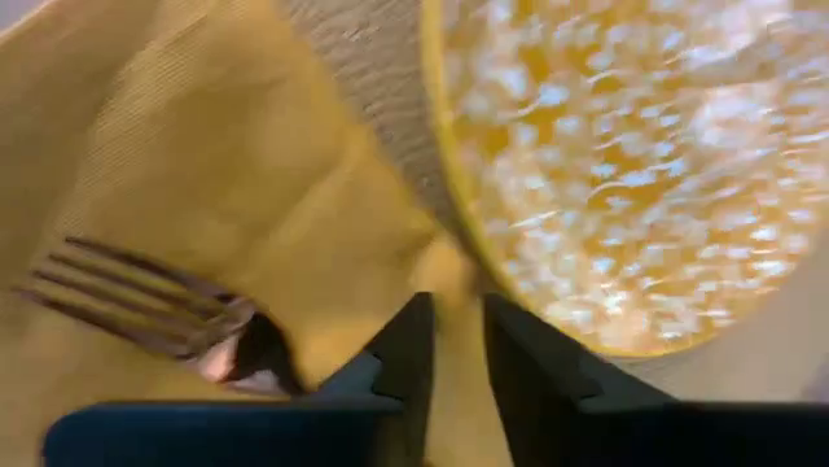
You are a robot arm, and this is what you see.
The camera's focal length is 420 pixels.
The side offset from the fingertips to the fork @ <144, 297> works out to 0.081 metres left.
